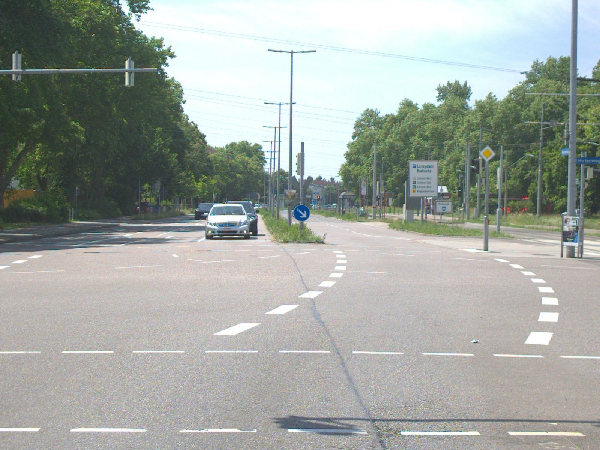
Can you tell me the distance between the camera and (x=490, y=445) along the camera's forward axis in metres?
8.12

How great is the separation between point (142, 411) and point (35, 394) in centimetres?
123

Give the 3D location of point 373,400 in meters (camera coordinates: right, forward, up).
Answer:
(0.56, 9.76, -1.32)

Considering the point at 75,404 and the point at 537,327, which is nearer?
the point at 75,404

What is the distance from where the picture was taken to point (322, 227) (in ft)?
151

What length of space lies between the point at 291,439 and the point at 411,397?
1.87 m

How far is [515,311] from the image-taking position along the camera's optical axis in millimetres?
18387

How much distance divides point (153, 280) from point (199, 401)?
14.8m

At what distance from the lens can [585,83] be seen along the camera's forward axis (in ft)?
127

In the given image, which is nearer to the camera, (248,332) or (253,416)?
(253,416)

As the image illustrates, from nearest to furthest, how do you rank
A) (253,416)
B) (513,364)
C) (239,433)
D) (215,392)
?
(239,433) → (253,416) → (215,392) → (513,364)

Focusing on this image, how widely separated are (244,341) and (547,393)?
13.3 feet

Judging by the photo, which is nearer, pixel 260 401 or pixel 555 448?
pixel 555 448

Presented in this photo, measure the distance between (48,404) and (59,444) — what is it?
4.71 feet

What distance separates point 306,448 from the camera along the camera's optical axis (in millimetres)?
7789

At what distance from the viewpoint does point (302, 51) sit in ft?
201

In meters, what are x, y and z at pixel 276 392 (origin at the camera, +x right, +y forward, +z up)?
(-0.18, 10.11, -1.31)

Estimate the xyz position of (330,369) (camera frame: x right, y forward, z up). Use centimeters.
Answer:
(27, 1147, -128)

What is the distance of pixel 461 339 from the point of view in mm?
14374

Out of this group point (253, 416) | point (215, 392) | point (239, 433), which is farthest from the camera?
point (215, 392)

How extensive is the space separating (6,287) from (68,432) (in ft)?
46.7

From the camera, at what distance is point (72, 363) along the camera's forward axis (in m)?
11.7

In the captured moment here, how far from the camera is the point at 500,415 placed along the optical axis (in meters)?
9.24
